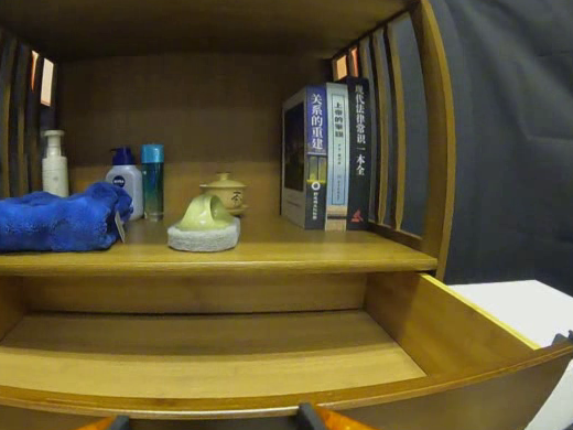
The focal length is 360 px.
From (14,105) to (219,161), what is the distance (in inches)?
15.12

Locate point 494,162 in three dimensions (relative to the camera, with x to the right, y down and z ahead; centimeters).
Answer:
(73.7, -24.0, 110.5)

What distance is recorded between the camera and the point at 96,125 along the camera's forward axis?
0.601 meters

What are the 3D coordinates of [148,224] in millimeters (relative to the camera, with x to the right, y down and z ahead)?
(-211, 13, 528)

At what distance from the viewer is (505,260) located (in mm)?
1116

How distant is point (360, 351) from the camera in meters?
0.384

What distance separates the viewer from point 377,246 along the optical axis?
44.0 centimetres

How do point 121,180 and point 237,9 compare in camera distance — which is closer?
point 237,9

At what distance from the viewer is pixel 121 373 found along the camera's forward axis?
0.966 ft

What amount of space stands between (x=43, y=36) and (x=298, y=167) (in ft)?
1.624

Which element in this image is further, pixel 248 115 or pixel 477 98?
pixel 477 98

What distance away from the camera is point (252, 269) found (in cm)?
33.5

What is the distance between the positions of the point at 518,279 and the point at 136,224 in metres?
1.255

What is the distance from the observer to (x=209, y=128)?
65.6 centimetres

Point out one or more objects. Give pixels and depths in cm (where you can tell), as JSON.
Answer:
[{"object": "small lidded pot", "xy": [224, 192]}, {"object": "countertop", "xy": [288, 255], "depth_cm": 37.1}, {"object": "white pump bottle", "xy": [56, 162], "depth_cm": 51.1}, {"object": "folded blue towel", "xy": [51, 222], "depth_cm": 31.6}, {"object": "wooden drawer", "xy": [199, 404]}]

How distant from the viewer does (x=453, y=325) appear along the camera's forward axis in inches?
12.20

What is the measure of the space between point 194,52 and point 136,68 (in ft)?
0.385

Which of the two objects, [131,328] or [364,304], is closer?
[131,328]
